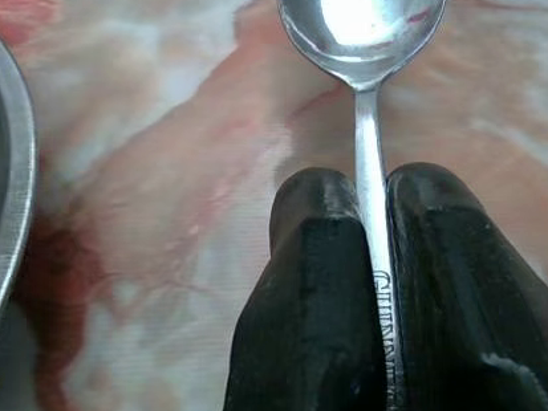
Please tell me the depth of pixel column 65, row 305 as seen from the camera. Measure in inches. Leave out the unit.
5.0

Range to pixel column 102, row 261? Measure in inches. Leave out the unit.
5.2

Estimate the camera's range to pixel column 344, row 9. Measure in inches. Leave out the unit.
5.0

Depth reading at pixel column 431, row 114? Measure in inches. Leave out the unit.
6.3

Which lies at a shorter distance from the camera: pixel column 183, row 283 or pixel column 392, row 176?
pixel column 392, row 176

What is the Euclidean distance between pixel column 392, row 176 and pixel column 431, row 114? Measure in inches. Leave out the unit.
3.0

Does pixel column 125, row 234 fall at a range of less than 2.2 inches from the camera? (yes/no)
no

